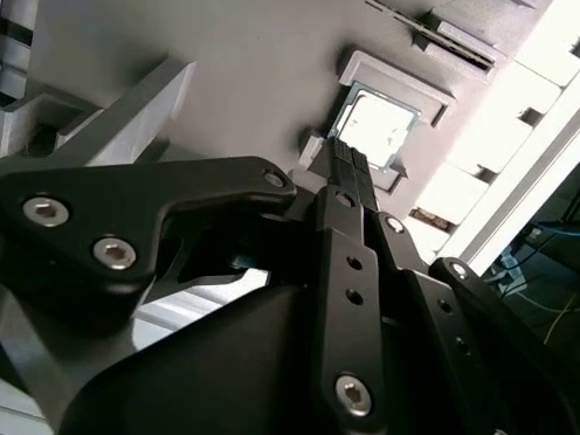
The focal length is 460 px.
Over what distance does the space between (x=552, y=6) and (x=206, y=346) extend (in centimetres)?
23.5

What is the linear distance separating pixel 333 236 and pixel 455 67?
0.462 feet

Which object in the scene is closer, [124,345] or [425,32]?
[124,345]

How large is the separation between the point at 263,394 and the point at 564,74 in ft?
0.793

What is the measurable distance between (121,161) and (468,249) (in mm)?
217

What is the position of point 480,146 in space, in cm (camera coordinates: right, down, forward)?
(10.7, -4.0, 25.4)

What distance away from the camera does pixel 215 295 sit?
0.322 metres

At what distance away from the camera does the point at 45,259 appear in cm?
6.7

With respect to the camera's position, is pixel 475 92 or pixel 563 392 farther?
pixel 475 92

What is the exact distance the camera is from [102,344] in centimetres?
7.2

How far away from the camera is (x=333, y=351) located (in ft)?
0.233

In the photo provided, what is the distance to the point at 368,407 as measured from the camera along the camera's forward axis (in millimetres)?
65

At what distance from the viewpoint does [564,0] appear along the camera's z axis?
21.3cm

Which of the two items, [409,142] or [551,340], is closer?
[409,142]

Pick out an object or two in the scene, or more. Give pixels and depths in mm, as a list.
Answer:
- cpu (373, 128): 231 mm

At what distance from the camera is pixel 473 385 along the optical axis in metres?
0.077

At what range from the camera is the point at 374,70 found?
0.722ft

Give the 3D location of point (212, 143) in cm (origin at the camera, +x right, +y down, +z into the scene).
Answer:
(-4.2, -4.1, 25.4)
